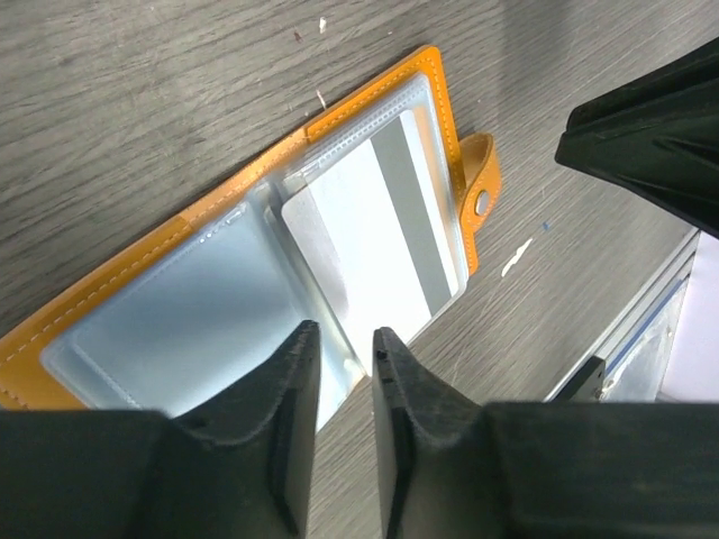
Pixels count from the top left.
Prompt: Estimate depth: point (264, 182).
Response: 13.5 centimeters

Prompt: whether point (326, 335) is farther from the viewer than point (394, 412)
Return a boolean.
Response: true

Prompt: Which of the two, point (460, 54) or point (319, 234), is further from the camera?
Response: point (460, 54)

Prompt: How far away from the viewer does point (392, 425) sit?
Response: 7.0 centimeters

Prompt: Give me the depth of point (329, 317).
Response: 16.5 centimeters

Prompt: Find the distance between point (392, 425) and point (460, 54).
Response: 14.8 centimeters

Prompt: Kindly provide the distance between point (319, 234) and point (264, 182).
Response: 2.3 centimeters

